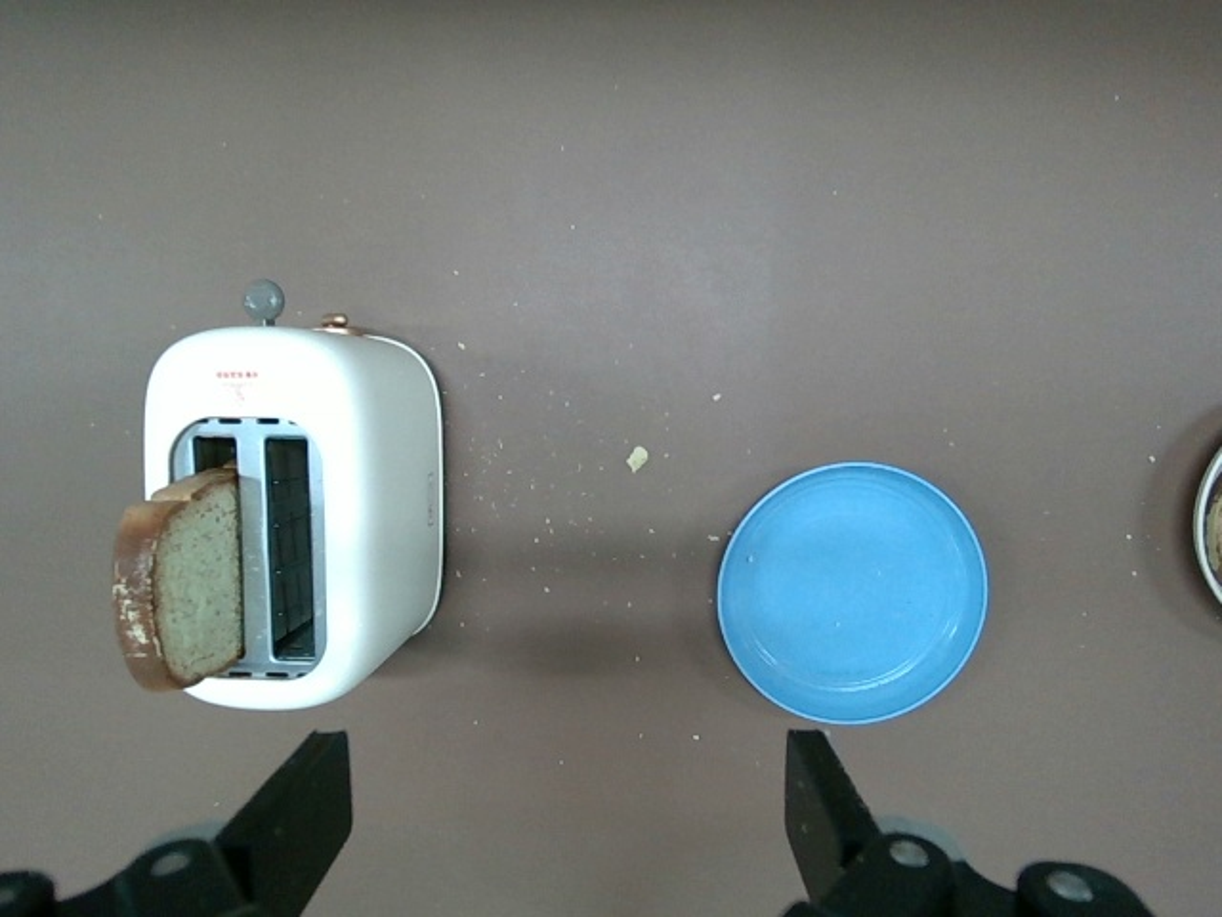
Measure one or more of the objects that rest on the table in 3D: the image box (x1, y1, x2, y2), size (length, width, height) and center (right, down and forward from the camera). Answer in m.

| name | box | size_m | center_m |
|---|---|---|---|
| blue plate | [718, 462, 987, 724] | [0.193, 0.192, 0.017] | [0.180, 0.102, 0.554] |

